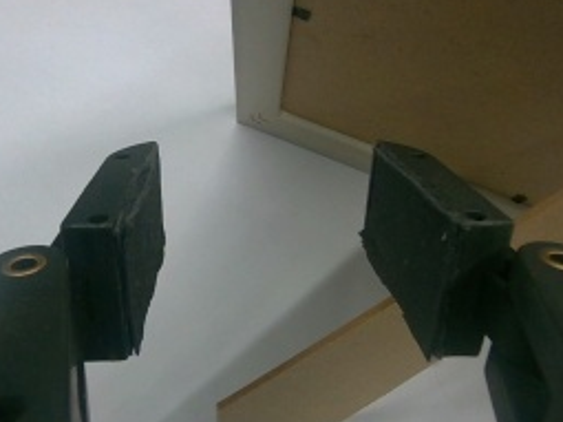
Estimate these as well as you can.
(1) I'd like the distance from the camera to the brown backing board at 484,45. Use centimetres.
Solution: 18.7 cm
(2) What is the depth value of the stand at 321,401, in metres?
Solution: 0.164 m
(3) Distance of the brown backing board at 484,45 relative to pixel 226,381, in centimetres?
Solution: 16.1 cm
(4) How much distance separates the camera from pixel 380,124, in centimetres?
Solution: 23.3 cm
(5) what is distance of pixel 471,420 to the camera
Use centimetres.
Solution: 19.2 cm
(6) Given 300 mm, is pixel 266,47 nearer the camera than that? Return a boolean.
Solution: true
